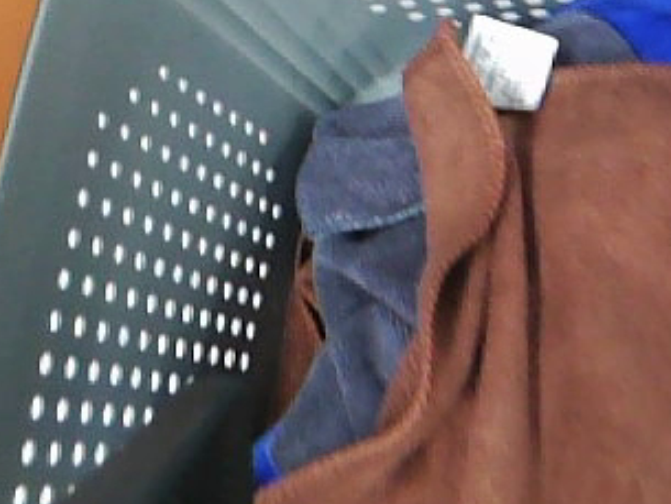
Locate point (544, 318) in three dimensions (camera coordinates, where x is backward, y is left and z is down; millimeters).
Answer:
(-283, -55, 18)

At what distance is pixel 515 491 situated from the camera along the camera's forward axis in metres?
0.255

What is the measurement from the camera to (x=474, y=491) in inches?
9.99

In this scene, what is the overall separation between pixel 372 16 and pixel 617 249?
126 mm

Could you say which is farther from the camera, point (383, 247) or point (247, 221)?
point (247, 221)

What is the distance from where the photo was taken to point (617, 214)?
292 mm

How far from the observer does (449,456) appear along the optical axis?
0.873 feet

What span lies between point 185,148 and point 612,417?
0.144 metres

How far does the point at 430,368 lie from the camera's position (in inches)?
10.14

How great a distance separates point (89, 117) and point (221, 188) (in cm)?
6.6

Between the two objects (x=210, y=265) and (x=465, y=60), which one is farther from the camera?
(x=210, y=265)

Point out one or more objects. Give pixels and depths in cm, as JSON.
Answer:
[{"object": "towel", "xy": [654, 414], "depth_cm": 26.9}, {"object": "grey-purple cloth", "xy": [368, 236], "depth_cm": 32.9}, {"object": "small white tag", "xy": [511, 62], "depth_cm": 31.9}, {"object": "grey perforated basket", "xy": [166, 128], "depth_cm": 31.5}]

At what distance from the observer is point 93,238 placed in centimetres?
29.3

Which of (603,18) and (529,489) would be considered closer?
(529,489)

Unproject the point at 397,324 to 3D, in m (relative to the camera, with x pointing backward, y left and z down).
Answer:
(-0.293, -0.017, 0.019)

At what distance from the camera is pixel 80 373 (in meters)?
0.293

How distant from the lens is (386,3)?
35.6cm

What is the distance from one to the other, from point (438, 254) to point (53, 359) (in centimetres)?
9.8
